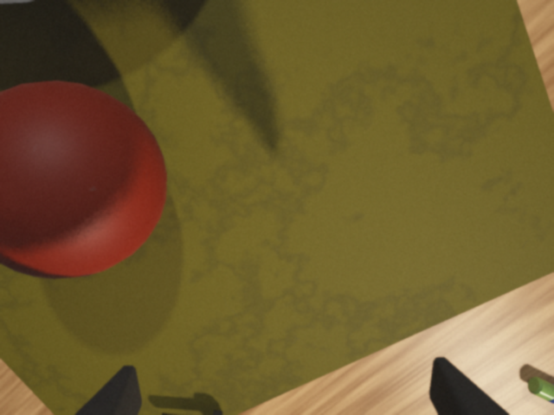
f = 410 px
gripper axis vs point (380,305): inside 0.9 inches?
A) Yes
B) No
B
how far sideways is the ball from the tool tip
A) right 2.0 inches
B) left 2.0 inches
B
how far to point (89,123) from gripper tips in each direction
A) right 2.0 inches; down 2.8 inches; forward 0.6 inches
B) left 2.0 inches; down 2.8 inches; forward 0.6 inches
C) right 2.0 inches; up 2.8 inches; forward 0.6 inches
D) left 2.0 inches; up 2.8 inches; forward 0.6 inches
D
I'm aiming for point (343,414): left or right from here?
A) right
B) left
A
How much farther forward along the tool axis is the ball than the fingertips in inches?
0.2 inches
